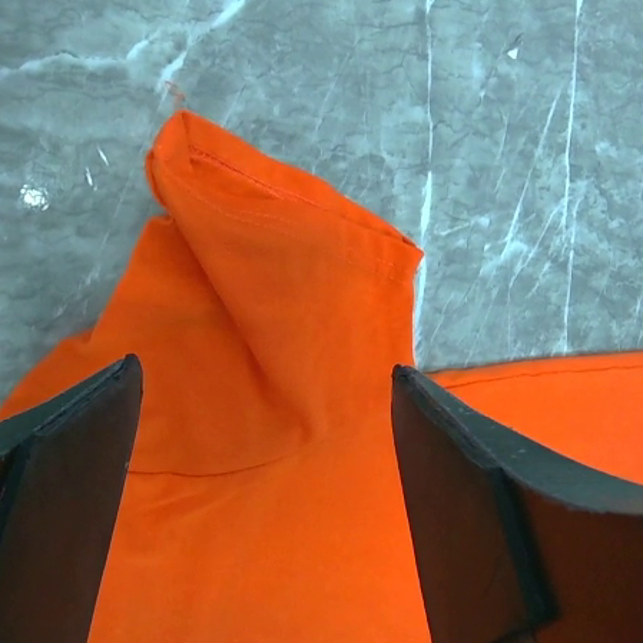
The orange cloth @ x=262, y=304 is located 10.8 centimetres from the end effector's fingertips.
